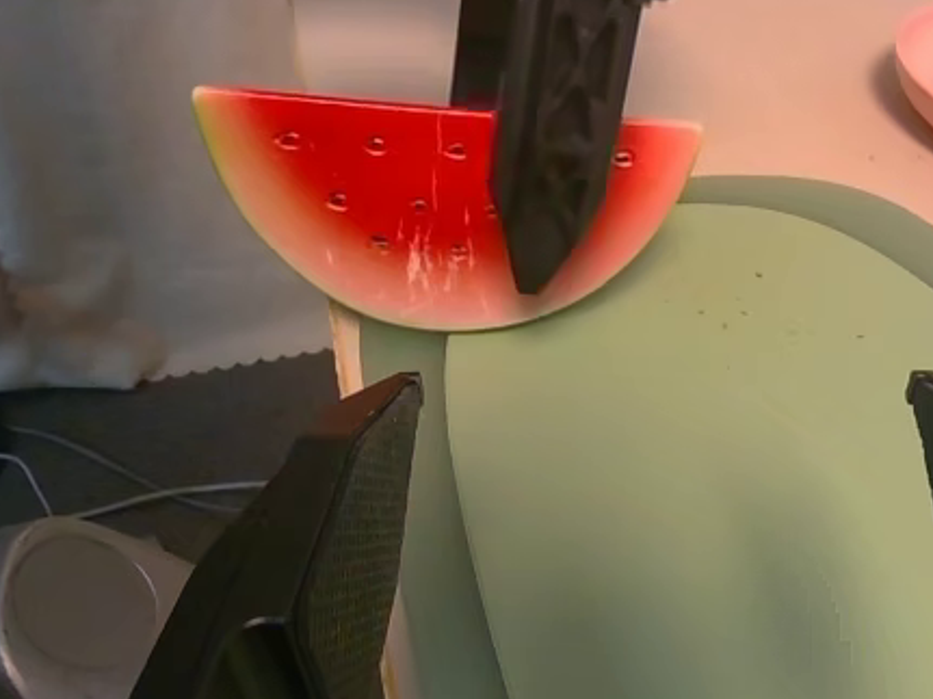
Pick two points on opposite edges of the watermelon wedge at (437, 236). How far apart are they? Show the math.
True span ≈ 6.4 cm
Endpoints: (430, 327), (447, 109)
Span in pixels = sqrt((447 - 430)^2 + (327 - 109)^2) = 219 px
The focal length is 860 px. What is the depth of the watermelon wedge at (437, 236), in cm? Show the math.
Depth = focal length * true span / span in pixels = 860 * 6.4 / 219 = 25.1 cm
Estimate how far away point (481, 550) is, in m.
0.21
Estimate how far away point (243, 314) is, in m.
1.26
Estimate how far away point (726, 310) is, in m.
0.28
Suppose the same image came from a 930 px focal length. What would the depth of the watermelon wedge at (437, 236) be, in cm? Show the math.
Depth = focal length * true span / span in pixels = 930 * 6.4 / 219 = 27.2 cm
